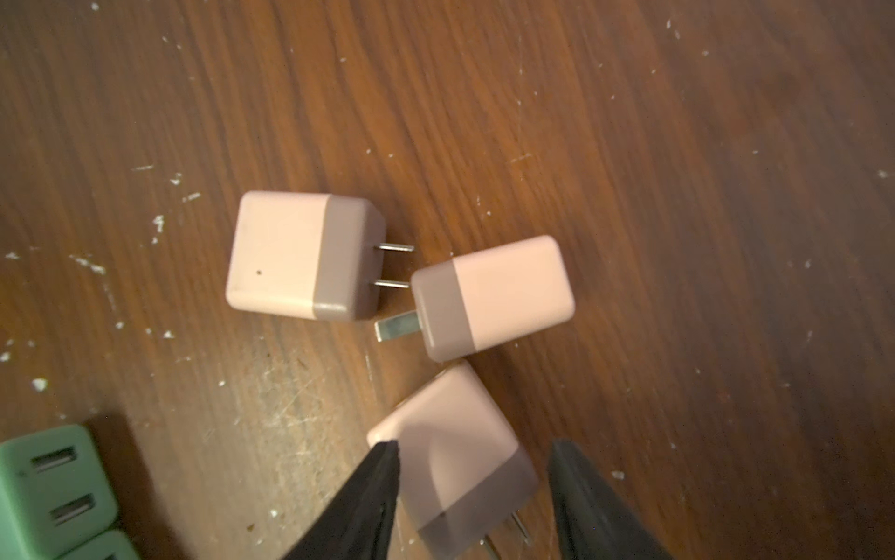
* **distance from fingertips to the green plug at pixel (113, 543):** 13.7 centimeters
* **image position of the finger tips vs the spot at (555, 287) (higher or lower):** lower
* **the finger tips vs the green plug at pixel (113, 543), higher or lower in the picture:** higher
